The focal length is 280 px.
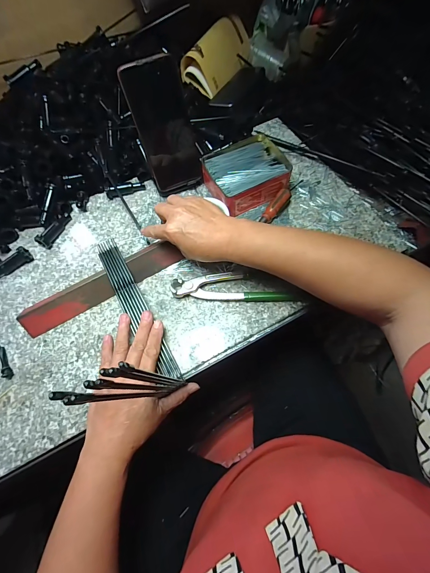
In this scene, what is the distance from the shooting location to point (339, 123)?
1.646 feet

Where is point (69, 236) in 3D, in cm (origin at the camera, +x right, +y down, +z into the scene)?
(-24.3, -8.4, 46.0)

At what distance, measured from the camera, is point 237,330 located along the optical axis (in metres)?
0.37

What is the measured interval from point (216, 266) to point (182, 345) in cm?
12.8

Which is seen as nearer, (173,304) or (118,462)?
(118,462)

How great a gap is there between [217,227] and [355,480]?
28.7 centimetres

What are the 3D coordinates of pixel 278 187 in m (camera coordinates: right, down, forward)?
(0.103, -0.160, 0.446)

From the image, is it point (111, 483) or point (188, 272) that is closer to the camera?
point (111, 483)

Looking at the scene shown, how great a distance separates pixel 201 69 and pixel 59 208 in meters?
0.34

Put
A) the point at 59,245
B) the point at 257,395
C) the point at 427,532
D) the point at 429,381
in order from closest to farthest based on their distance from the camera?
the point at 427,532 < the point at 429,381 < the point at 59,245 < the point at 257,395

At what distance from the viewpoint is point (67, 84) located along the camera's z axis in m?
0.47

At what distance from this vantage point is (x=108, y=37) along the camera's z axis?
1.684ft

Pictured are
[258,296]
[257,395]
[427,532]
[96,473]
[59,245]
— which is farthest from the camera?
[257,395]

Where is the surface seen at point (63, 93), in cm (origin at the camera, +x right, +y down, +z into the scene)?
(-25.5, -32.3, 46.1)

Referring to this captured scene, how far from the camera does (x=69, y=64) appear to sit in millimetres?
467

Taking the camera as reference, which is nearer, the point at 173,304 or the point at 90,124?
the point at 173,304

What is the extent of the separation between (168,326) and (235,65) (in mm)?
538

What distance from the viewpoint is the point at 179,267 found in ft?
1.39

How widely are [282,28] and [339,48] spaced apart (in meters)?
0.12

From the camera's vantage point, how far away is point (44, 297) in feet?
1.36

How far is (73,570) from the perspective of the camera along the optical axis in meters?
0.25

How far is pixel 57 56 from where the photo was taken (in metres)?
0.50

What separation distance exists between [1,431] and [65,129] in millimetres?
464
